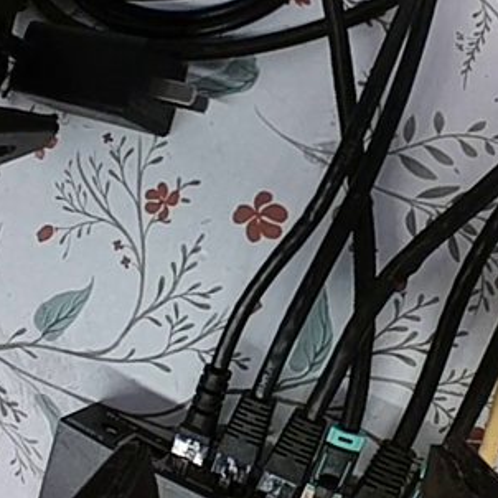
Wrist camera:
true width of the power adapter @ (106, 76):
0.028 meters
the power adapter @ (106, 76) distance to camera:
0.172 meters
